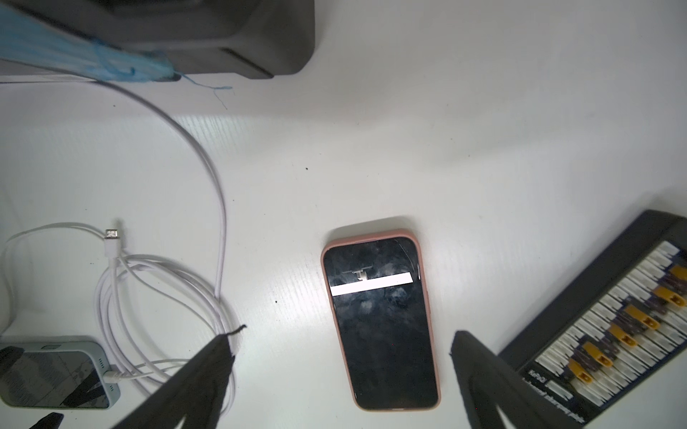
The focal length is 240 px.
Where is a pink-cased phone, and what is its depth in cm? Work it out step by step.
Pixel: (383, 322)
Edge pixels: (367, 234), (395, 410)
Span in the image = sqrt((395 - 367)^2 + (410 - 234)^2) = 178 px
True span ≈ 15.0 cm
Depth = focal length * true span / span in the image = 240 * 15.0 / 178 = 20.2 cm
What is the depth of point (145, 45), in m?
0.075
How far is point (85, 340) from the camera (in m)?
0.251
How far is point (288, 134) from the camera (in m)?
0.176
